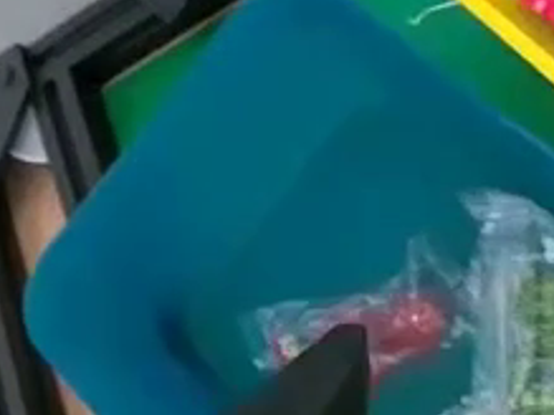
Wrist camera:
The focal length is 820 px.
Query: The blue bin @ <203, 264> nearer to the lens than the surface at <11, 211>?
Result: Yep
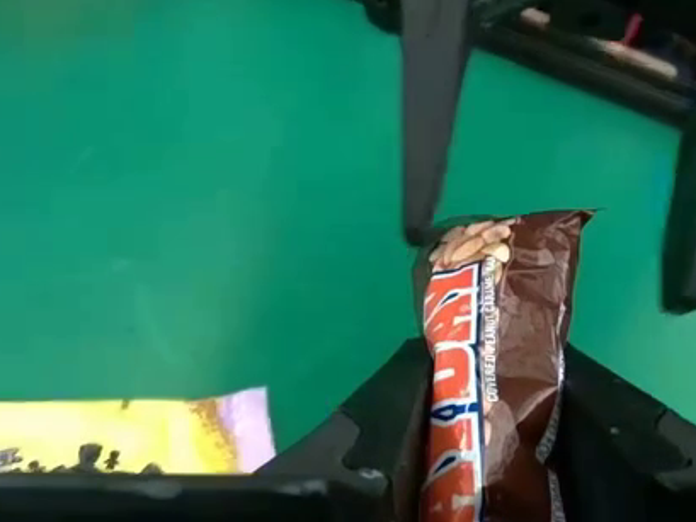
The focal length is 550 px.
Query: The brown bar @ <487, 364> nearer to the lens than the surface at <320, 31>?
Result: Yep
